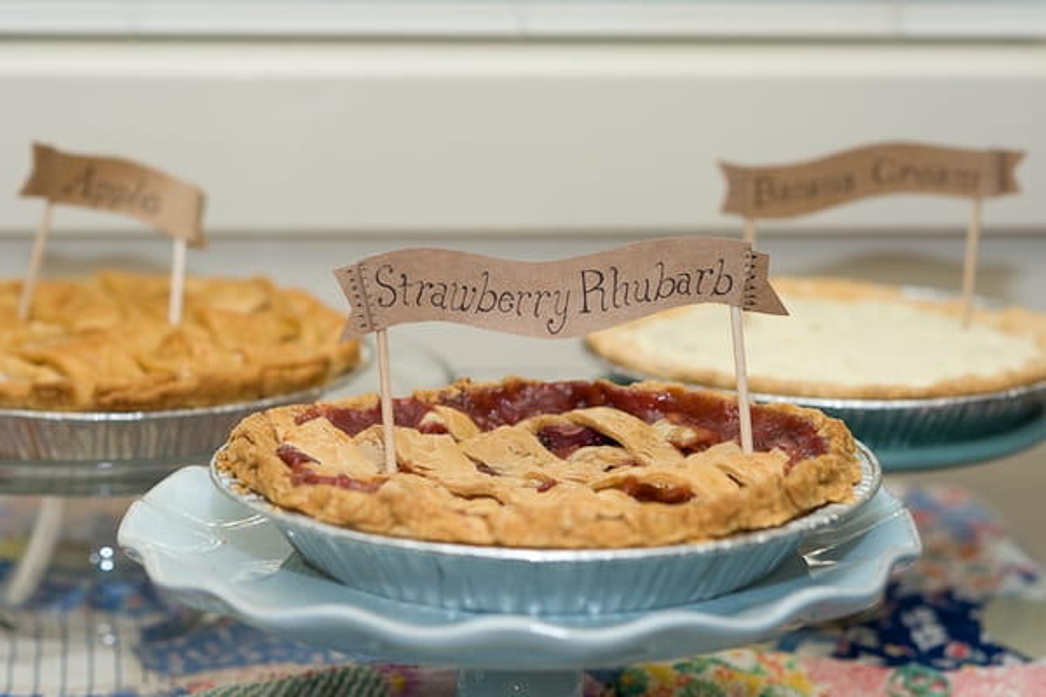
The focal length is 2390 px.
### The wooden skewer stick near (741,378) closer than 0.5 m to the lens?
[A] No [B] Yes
A

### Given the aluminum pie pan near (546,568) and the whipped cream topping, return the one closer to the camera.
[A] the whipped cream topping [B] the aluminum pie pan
B

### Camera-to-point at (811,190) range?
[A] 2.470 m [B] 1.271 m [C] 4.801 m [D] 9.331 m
B

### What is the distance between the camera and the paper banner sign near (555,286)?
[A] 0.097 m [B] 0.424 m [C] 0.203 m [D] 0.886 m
D

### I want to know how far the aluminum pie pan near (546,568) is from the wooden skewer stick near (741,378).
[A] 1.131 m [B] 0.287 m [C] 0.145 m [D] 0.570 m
C

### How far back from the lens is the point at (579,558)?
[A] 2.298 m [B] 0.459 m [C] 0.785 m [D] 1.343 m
C

